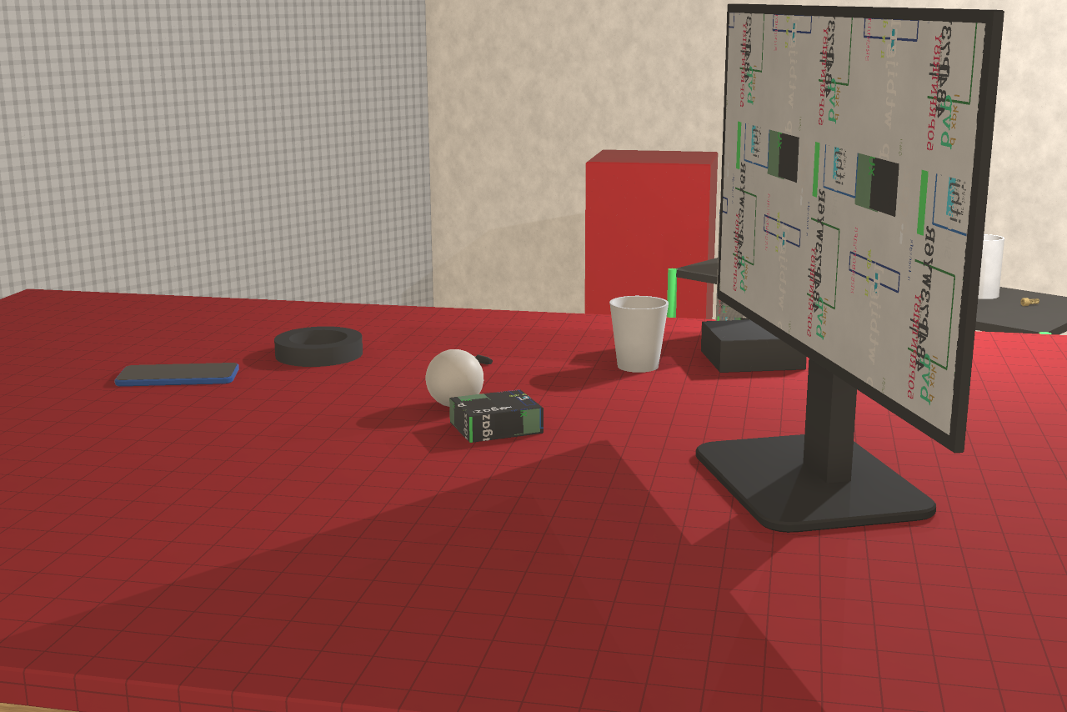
Of the two, pixel (633, 10) and the box at (747, 348), which is closest to the camera?
box at (747, 348)
Tell me which of the monitor at (854, 238) and the phone at (177, 374) is more distant from the lens.
phone
Which is nearer to us in this shot, pixel (67, 17) or the ball at (453, 375)?
ball at (453, 375)
What depth would a depth sensor at the camera report for pixel (428, 348), in metres? Digits only.
1.73
Tell me the distance from the viewpoint to pixel (526, 372). (Unit: metres) Digits only.
1.62
Along the viewing direction, how far away is pixel (922, 418), in metres? Digits only.
1.02
Depth reading at pixel (984, 191), in metres? Digits only.
0.92
